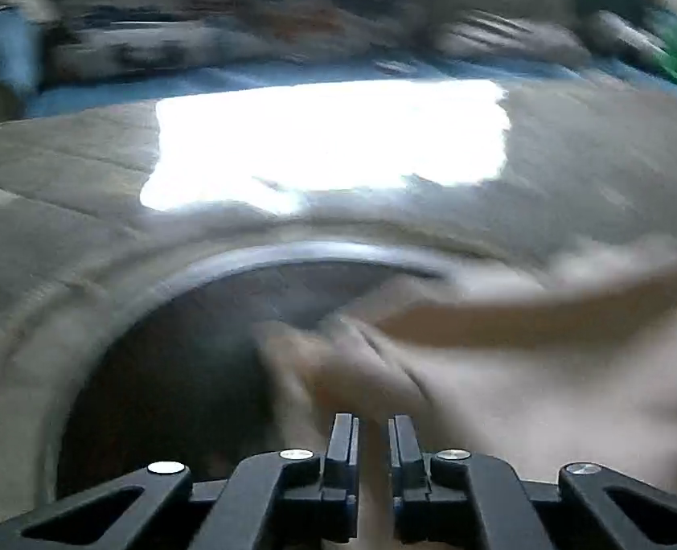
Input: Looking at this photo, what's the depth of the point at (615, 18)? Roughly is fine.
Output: Close to 81 in.
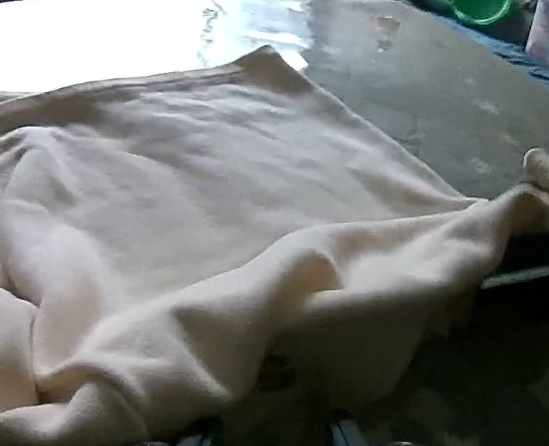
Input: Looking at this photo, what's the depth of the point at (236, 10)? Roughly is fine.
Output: Close to 21 in.
